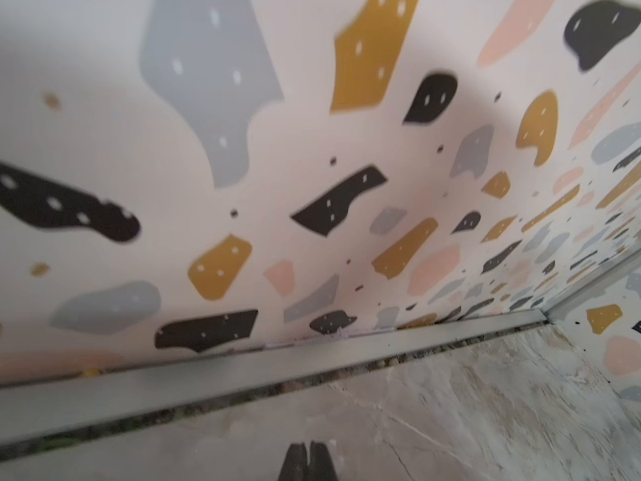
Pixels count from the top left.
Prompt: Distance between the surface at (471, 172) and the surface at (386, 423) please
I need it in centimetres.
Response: Approximately 15.3 cm.

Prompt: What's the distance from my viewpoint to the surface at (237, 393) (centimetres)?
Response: The camera is 16.7 cm from the surface at (237, 393).

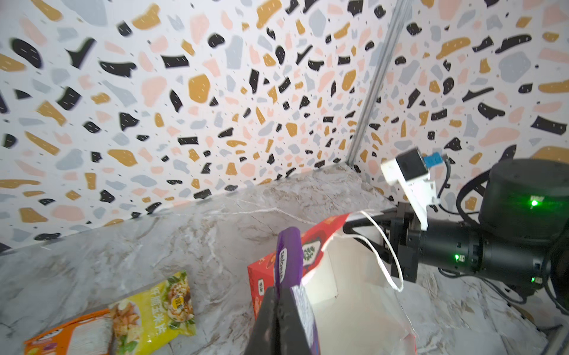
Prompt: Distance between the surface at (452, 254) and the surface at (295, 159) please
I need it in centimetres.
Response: Approximately 61.6 cm.

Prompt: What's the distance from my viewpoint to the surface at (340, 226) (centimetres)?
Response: The camera is 27.0 cm from the surface at (340, 226).

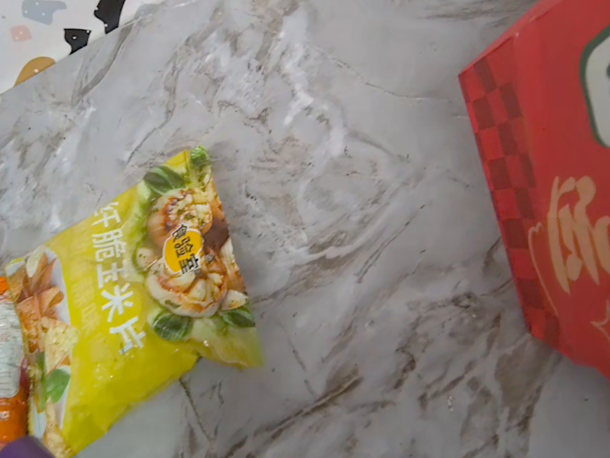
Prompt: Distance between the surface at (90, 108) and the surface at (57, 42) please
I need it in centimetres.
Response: Approximately 12.8 cm.

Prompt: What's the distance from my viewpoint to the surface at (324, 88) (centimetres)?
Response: The camera is 32.4 cm from the surface at (324, 88).

